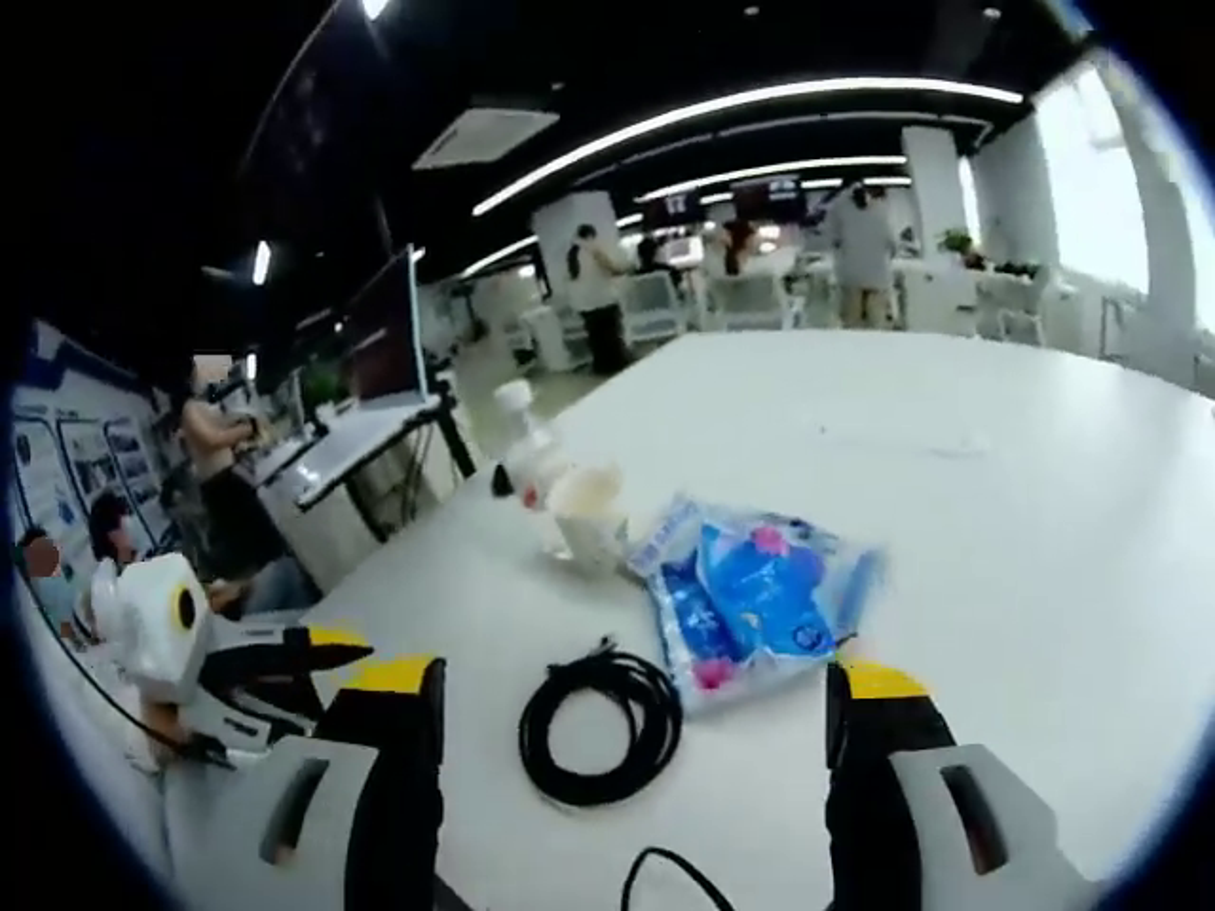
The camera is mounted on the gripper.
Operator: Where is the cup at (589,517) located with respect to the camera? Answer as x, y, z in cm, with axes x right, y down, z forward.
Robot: (-3.2, 3.5, 32.3)
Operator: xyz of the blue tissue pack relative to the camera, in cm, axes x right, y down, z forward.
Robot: (8.9, 8.3, 26.2)
